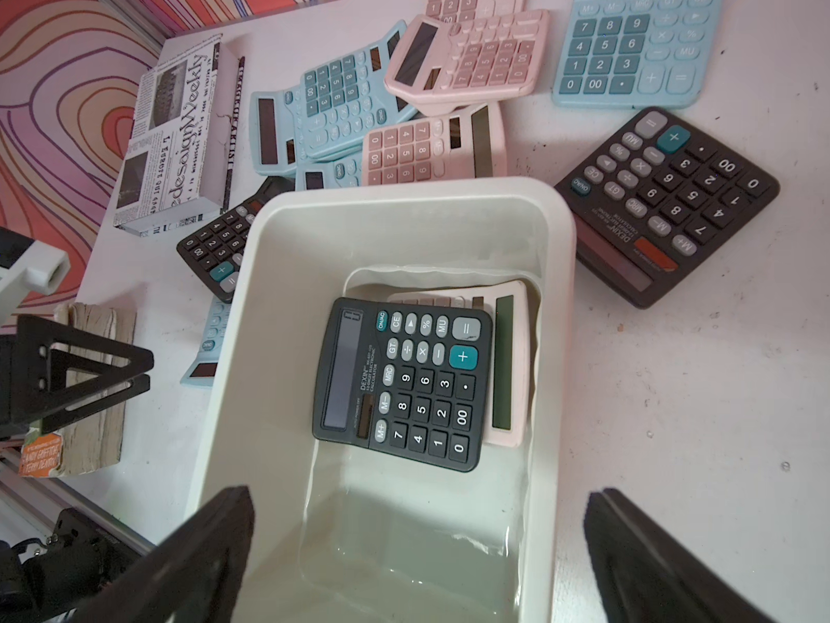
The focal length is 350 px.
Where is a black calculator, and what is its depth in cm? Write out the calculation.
Position in the image: (406, 357)
Opposite edges: (318, 370), (488, 392)
Apparent size = sqrt((488 - 318)^2 + (392 - 370)^2) = 171 px
True size: about 15.0 cm
Distance from the camera = focal length * true size / apparent size = 350 * 15.0 / 171 = 30.7 cm
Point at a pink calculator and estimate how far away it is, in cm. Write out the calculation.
Position in the image: (471, 61)
Opposite edges: (388, 67), (541, 60)
Apparent size = sqrt((541 - 388)^2 + (67 - 60)^2) = 153 px
True size: about 14.9 cm
Distance from the camera = focal length * true size / apparent size = 350 * 14.9 / 153 = 34.1 cm
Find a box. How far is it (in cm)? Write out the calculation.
Position in the image: (170, 180)
Opposite edges: (164, 225), (183, 52)
Apparent size = sqrt((183 - 164)^2 + (225 - 52)^2) = 174 px
True size: about 25.3 cm
Distance from the camera = focal length * true size / apparent size = 350 * 25.3 / 174 = 50.9 cm
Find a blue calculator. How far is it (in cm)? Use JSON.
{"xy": [637, 46], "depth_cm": 30.9}
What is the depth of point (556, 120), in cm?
34.2
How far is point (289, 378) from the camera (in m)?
0.28
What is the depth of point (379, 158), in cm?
36.5
